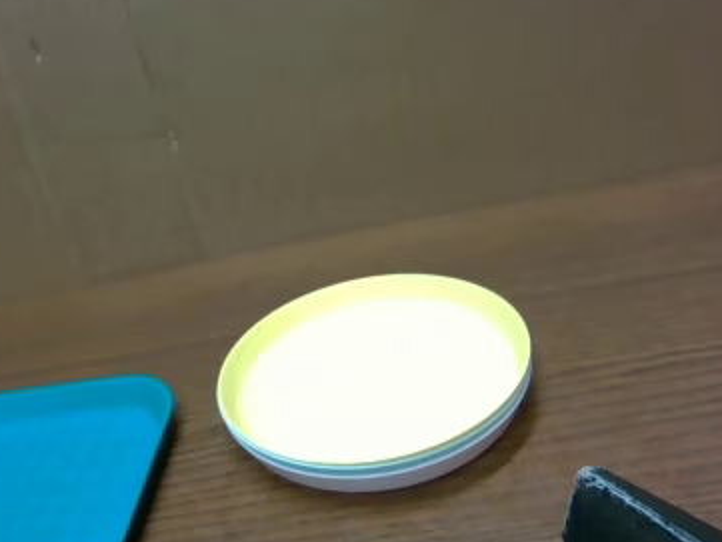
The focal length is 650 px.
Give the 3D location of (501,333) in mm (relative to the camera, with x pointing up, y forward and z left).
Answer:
(-37, 408, -81)

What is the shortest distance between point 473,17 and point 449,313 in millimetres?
268

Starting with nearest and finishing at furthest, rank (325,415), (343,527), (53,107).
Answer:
(343,527) < (325,415) < (53,107)

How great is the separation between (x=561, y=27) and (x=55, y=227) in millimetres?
507

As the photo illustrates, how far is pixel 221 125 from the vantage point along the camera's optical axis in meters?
0.591

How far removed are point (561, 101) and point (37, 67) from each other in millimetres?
472

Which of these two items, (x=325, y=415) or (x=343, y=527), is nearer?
(x=343, y=527)

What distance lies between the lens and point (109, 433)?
16.19 inches

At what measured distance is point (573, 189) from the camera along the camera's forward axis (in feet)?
2.061

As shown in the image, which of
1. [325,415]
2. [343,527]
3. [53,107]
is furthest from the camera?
[53,107]

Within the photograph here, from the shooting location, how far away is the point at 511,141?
60.7 cm

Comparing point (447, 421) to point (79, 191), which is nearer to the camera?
point (447, 421)

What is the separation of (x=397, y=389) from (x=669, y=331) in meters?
0.165

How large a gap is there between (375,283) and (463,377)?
106 mm

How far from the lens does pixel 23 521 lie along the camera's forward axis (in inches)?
13.88

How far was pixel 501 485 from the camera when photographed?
33.4 centimetres

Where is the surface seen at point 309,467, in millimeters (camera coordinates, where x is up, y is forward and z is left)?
(-99, 329, 27)

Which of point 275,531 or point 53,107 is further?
point 53,107

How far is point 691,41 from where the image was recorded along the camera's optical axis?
57.6 centimetres

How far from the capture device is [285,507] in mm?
339

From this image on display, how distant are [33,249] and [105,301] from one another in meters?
0.116

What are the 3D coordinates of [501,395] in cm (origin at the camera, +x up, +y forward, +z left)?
(-6.7, 36.8, -7.3)

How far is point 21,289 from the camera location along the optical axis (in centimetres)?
66.1
